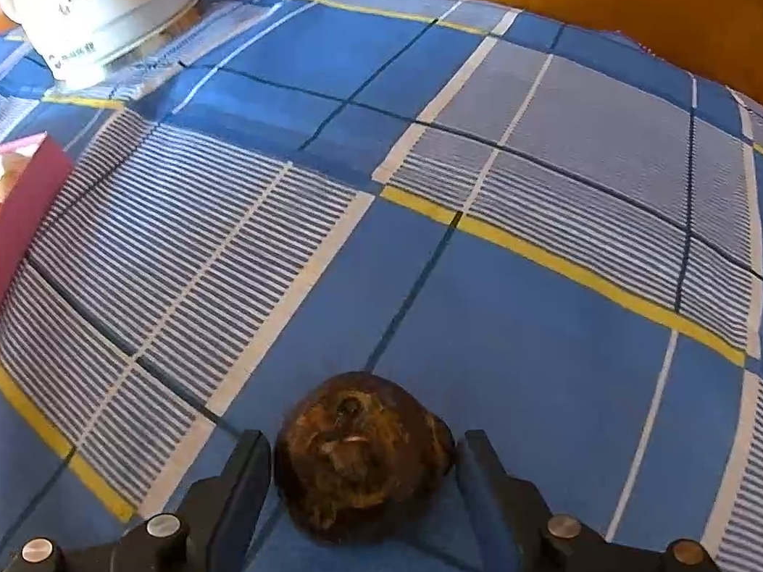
Question: How much is the width of the dark brown fruit? Use a full sentence.
Answer: Side to side, the width of the dark brown fruit is about 0.044 m.

Question: Depth of the blue plaid cloth from the viewer? Use a full sentence.
Answer: Along the camera's viewing axis, the blue plaid cloth is 0.155 m out.

